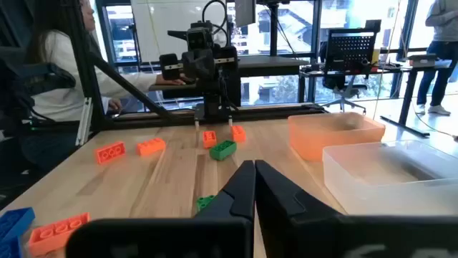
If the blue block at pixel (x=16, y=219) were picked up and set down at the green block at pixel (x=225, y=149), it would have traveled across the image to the right.
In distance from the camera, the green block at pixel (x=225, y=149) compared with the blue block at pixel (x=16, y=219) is farther.
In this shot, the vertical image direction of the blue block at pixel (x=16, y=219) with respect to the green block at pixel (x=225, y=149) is down.
